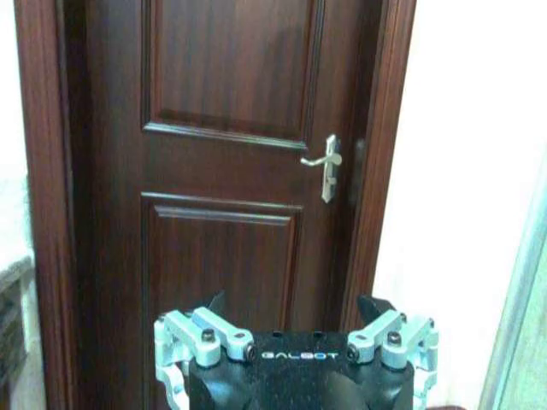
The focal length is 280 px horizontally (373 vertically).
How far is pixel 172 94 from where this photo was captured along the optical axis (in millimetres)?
723

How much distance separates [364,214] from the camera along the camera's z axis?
2.475 feet

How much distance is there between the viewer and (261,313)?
2.928ft

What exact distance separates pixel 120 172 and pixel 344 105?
24.96 inches

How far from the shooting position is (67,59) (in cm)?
58.6

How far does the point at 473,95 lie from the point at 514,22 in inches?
6.71

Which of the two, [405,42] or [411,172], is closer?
[405,42]

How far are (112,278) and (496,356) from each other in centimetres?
122.8

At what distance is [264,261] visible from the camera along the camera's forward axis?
857 millimetres

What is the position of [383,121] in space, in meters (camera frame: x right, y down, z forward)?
(0.267, -0.170, 0.713)

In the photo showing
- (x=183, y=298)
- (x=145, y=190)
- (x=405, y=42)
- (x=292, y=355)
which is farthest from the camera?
(x=183, y=298)

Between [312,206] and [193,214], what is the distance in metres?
0.350

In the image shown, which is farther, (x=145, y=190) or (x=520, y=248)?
(x=520, y=248)

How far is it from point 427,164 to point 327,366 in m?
0.780

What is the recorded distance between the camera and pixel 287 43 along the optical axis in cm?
75.0

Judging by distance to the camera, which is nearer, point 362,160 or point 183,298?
point 362,160

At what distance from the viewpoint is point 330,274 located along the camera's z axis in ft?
2.924

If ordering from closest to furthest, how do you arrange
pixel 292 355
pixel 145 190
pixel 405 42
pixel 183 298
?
pixel 292 355 < pixel 405 42 < pixel 145 190 < pixel 183 298

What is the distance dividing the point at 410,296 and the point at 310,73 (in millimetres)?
588

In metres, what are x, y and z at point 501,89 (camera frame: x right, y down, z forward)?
(0.625, -0.256, 0.781)

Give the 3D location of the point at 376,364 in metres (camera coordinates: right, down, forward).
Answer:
(0.047, 0.057, 0.136)

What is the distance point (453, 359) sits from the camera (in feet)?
3.049

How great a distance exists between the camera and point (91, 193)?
0.714 m
